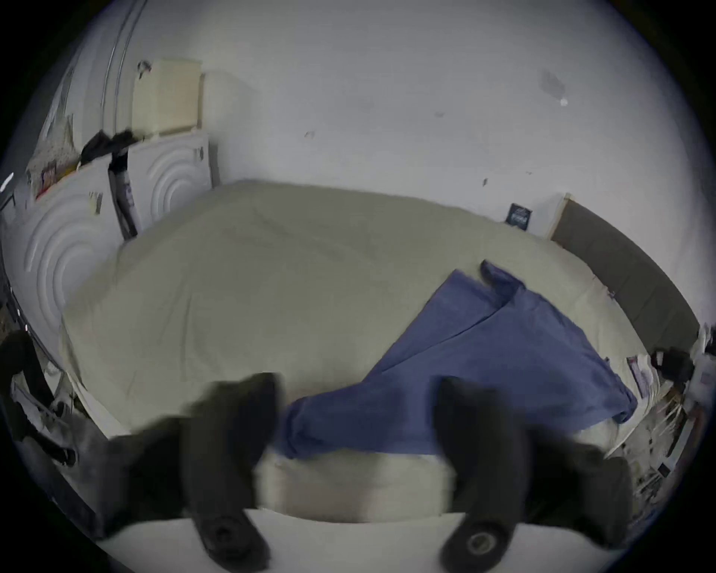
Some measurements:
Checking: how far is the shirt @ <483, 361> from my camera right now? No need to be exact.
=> 27 cm
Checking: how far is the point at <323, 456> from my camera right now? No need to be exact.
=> 17 cm
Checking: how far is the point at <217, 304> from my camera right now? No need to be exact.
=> 30 cm
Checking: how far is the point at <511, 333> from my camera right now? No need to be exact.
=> 31 cm
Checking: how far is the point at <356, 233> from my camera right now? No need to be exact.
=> 55 cm
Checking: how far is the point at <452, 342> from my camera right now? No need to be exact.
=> 30 cm
